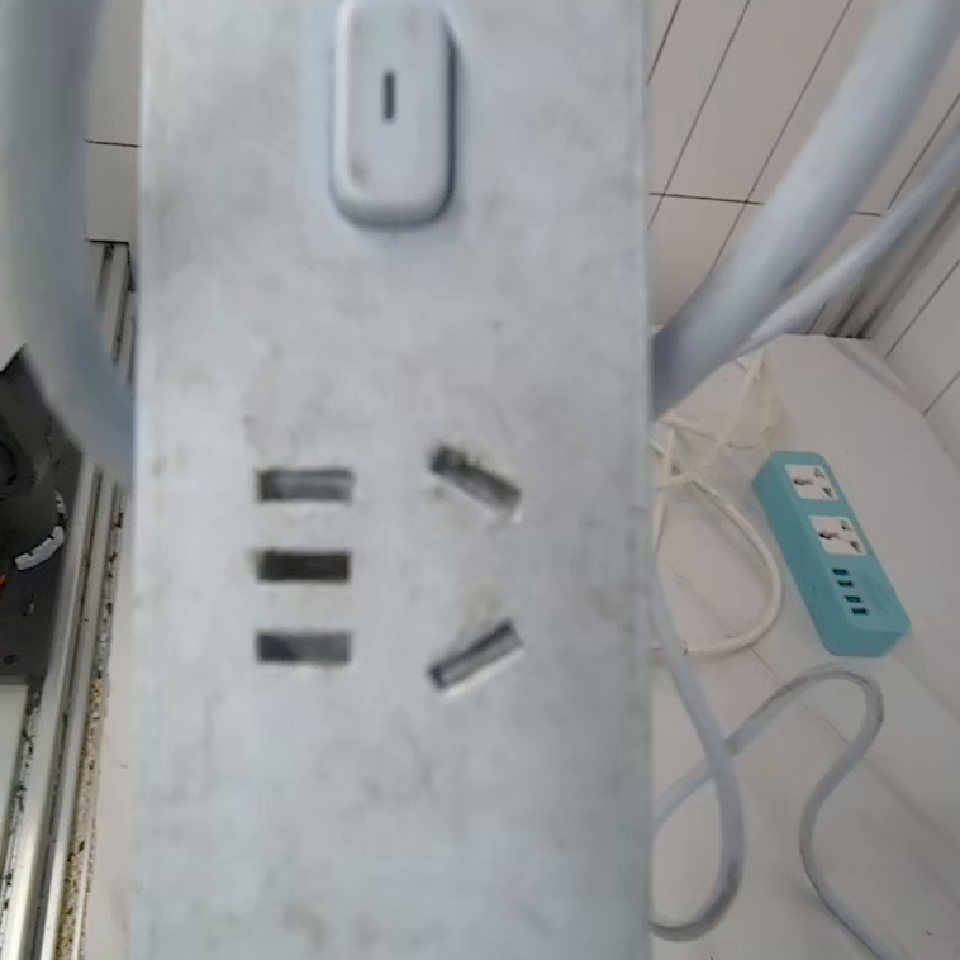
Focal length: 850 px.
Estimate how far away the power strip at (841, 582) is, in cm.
60.7
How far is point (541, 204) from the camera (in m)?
0.08
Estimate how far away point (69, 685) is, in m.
0.50
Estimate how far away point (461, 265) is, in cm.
8.0
